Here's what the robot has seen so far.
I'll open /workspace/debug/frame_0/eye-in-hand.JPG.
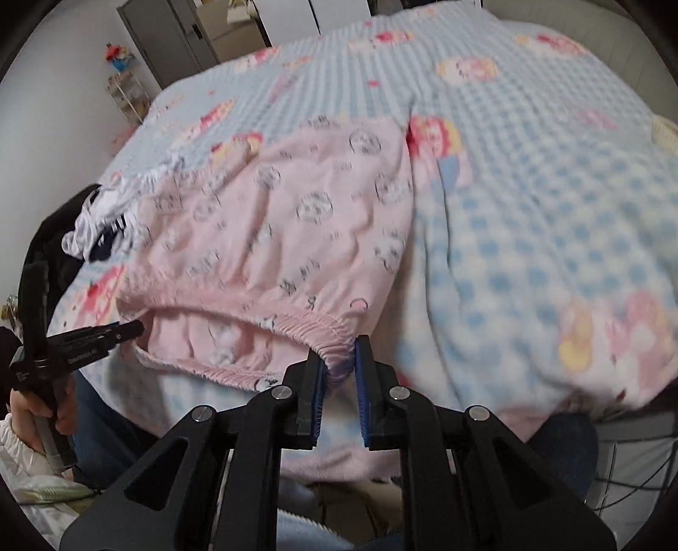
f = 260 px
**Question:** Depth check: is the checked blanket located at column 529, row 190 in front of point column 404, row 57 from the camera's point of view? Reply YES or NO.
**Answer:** YES

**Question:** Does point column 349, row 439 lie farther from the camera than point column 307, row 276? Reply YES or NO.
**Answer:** NO

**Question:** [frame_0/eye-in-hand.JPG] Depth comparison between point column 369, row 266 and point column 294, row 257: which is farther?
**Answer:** Point column 294, row 257

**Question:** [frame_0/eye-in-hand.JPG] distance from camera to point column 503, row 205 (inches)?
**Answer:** 7.7 inches

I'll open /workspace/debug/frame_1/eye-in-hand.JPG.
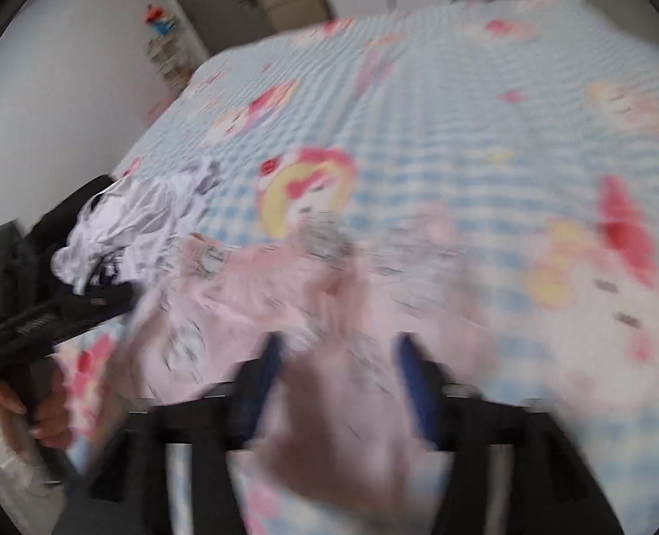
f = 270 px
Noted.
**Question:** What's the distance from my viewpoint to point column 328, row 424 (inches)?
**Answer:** 5.2 inches

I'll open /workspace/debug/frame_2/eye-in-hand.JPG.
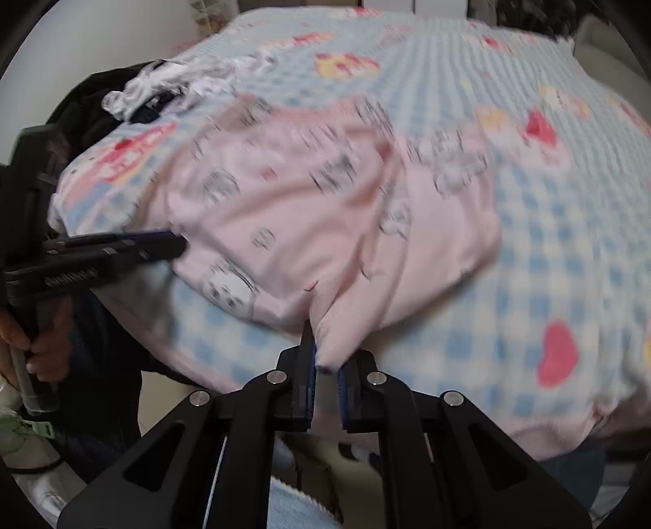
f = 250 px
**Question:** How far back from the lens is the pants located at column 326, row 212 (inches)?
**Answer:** 5.2 inches

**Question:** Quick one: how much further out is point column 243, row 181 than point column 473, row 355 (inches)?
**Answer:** 2.1 inches

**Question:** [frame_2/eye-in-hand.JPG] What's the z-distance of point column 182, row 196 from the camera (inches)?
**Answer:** 6.8 inches

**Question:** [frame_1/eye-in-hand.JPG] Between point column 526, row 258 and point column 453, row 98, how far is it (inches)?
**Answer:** 10.4 inches

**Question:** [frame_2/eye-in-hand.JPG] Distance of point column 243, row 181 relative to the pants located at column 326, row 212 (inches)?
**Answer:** 2.7 inches

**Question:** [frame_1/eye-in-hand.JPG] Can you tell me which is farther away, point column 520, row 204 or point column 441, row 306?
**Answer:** Point column 520, row 204

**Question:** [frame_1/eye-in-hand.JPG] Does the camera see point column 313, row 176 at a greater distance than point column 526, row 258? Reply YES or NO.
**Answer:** YES

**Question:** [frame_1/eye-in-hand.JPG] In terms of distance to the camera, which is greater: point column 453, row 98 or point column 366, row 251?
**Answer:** Point column 453, row 98

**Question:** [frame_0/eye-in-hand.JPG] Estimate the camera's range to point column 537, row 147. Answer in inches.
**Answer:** 8.6 inches

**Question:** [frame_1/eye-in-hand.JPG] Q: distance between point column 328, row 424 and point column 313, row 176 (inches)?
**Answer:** 8.9 inches

